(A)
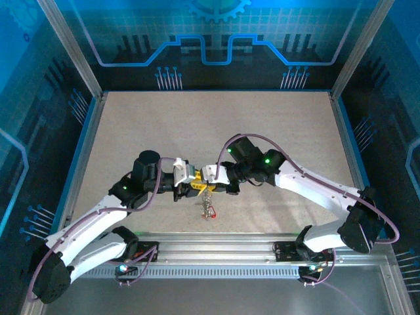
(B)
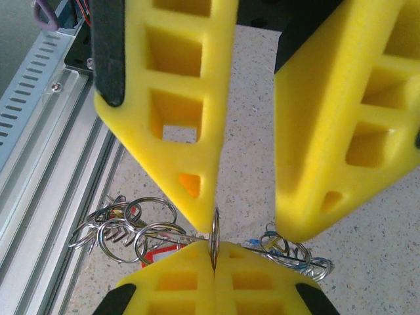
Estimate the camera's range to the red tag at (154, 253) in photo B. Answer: 0.252 m
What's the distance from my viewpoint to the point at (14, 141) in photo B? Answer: 0.279 m
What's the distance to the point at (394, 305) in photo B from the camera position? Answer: 0.270 m
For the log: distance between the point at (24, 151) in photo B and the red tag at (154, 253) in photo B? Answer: 0.179 m
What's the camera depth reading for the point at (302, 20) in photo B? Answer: 0.080 m
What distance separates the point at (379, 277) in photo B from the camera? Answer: 0.278 m
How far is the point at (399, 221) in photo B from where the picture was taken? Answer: 0.304 m
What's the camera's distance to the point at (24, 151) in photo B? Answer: 0.276 m
